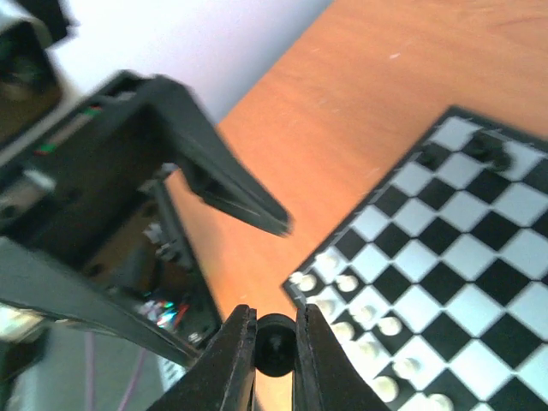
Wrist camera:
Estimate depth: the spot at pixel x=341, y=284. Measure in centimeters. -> 34.7
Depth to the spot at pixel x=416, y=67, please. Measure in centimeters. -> 43.6
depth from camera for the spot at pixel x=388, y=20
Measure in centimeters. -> 50.4
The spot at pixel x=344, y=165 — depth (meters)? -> 0.436
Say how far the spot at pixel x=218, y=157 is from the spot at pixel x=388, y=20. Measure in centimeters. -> 48.8
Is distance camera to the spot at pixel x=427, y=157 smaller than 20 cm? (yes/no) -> no
